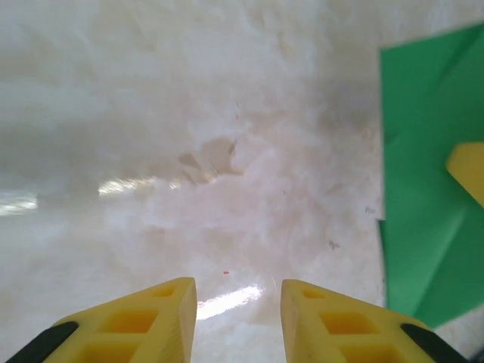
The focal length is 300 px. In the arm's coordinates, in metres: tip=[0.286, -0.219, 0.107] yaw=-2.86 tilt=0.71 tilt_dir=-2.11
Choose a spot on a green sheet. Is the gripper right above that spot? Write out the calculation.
Green sheet: pixel (432, 77)
Spot straight below the gripper: (152, 243)
Offset right in the image: about 0.107 m
Offset up in the image: about 0.088 m
Image right, in the arm's axes = (cos(yaw), sin(yaw)) = (cos(-2.86), sin(-2.86)) = (-0.961, -0.278)
Image up, in the arm's axes = (-sin(yaw), cos(yaw)) = (0.278, -0.961)
Move = offset right * image right + offset up * image up = 0.107 * (-0.961, -0.278) + 0.088 * (0.278, -0.961) = (-0.078, -0.114) m
New position = tip + move = (0.286, -0.219) + (-0.078, -0.114) = (0.208, -0.333) m
Distance to move = sqrt((-0.078)^2 + (-0.114)^2) = 0.138 m
Lined up (within 0.02 m)? 0.138 >= 0.02, so no
